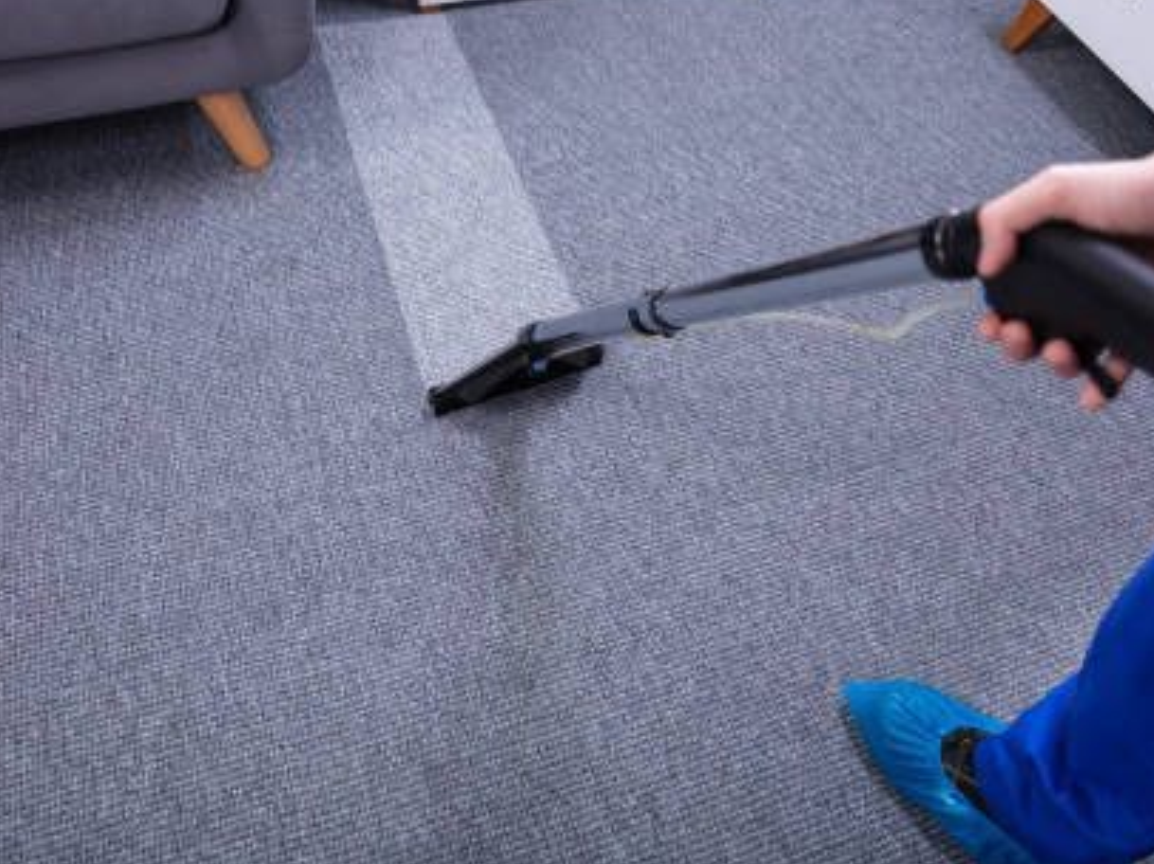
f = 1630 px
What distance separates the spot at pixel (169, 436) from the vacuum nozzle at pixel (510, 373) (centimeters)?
45 centimetres or so.

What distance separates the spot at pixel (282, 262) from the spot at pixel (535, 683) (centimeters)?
78 centimetres or so.

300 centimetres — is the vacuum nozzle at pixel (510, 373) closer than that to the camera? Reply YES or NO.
YES

